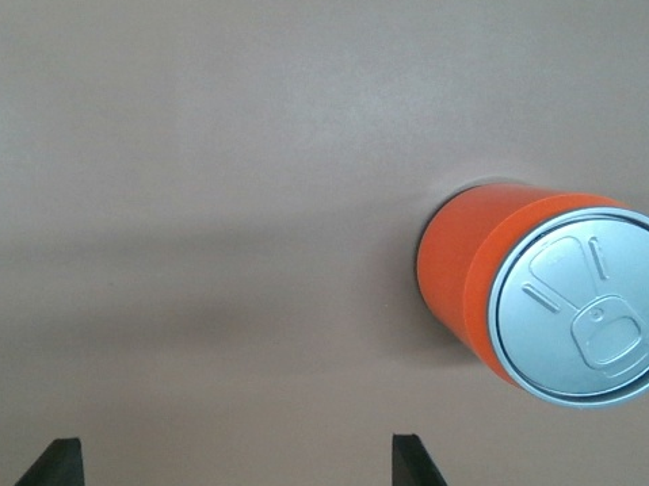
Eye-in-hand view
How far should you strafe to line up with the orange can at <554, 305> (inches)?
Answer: 9.3 in to the right
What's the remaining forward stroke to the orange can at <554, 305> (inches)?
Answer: 9.7 in
